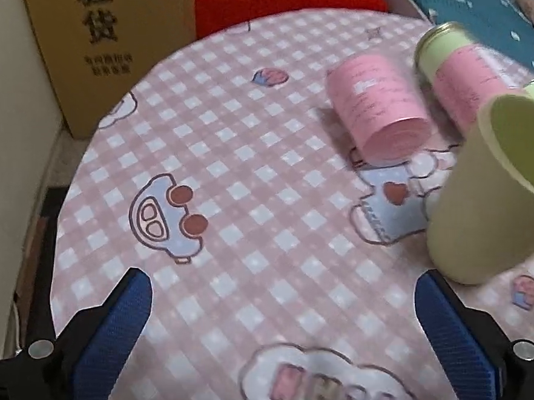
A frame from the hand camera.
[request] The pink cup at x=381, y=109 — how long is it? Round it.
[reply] Around 0.08 m long.
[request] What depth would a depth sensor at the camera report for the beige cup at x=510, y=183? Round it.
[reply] Approximately 0.14 m.
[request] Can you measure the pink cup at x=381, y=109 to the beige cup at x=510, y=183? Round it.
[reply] Looks like 0.11 m.
